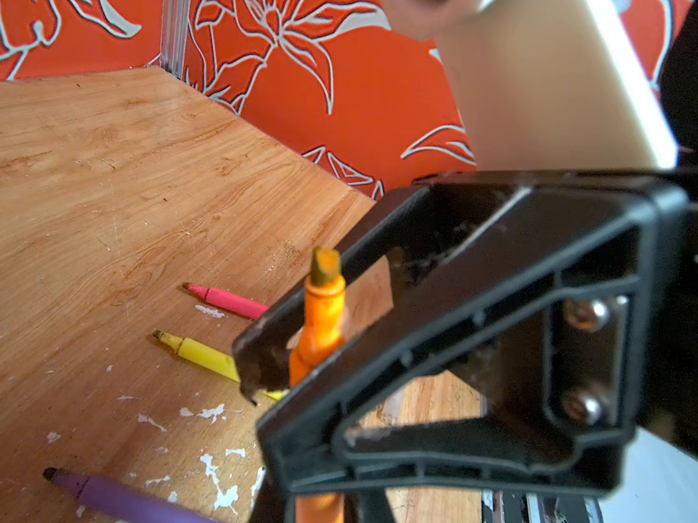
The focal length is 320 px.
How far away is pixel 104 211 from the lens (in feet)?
1.050

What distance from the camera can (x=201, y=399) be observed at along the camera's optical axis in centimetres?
24.7

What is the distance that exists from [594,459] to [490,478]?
0.95 inches

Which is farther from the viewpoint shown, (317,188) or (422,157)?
(422,157)

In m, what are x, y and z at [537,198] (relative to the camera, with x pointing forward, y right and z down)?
(0.076, 0.040, -0.013)

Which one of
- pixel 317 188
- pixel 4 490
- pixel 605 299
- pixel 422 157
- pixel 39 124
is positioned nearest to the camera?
pixel 605 299

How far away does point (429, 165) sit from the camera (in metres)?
0.633

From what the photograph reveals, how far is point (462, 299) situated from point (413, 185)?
0.191 feet

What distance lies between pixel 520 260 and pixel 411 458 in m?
0.043

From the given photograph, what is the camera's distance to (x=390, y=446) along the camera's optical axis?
0.229ft

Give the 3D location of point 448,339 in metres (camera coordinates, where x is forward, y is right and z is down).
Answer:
(0.065, 0.019, 0.014)

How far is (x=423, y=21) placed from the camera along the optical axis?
82 millimetres

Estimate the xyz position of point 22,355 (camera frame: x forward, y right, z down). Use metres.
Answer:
(0.208, -0.233, 0.063)

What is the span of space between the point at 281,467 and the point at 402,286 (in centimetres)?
6.9

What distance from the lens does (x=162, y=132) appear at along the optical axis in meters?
0.459

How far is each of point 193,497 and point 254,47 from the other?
2.215 ft

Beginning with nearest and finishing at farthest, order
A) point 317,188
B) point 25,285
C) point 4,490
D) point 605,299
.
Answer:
point 605,299
point 4,490
point 25,285
point 317,188

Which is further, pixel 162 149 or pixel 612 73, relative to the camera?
pixel 162 149

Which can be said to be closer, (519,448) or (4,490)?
(519,448)

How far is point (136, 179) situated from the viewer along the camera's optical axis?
373mm

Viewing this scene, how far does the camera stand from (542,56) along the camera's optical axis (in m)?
0.081

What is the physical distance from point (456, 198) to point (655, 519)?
488 mm

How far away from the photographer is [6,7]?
0.373 metres
